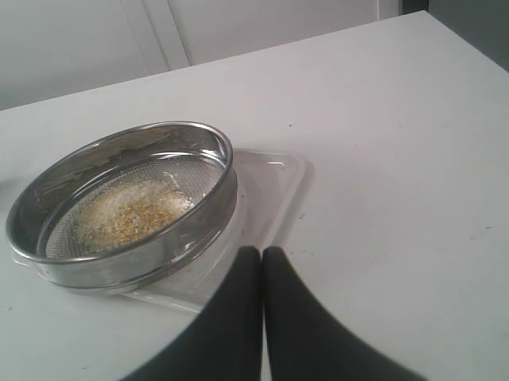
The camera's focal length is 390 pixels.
The gap between the jaw tips and the tray @ x=270, y=190 is about 25.7 cm.
The Euclidean distance from the gripper fingertips to the grains @ x=128, y=208 is 26.5 cm.
